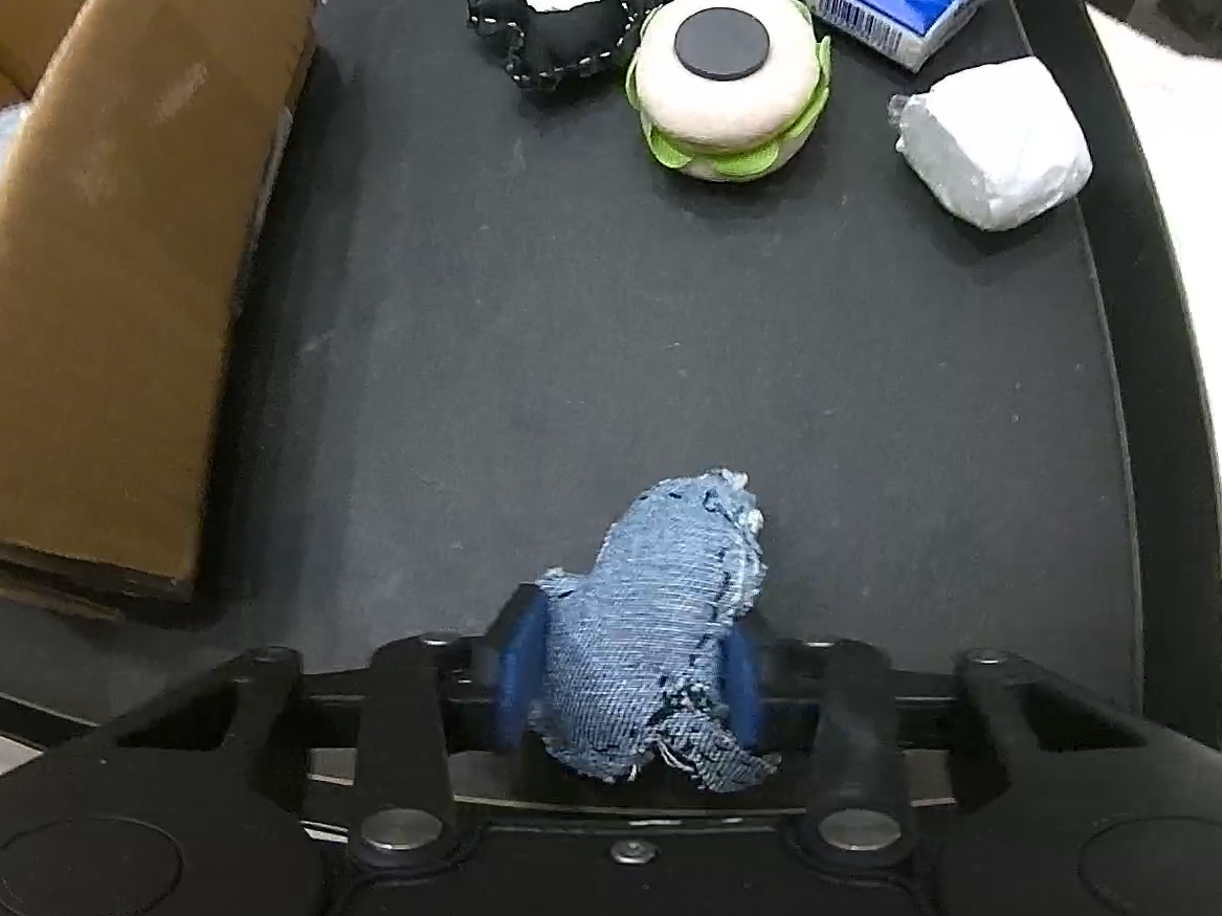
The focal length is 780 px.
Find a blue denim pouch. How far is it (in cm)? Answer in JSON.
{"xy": [660, 617], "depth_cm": 12.0}
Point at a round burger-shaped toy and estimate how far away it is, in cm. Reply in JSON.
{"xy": [733, 87], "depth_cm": 17.7}
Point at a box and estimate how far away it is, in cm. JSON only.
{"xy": [87, 311], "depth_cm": 12.9}
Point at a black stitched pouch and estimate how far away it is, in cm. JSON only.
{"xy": [574, 7], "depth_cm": 20.1}
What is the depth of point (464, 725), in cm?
9.1
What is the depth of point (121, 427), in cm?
14.0
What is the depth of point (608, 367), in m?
0.186
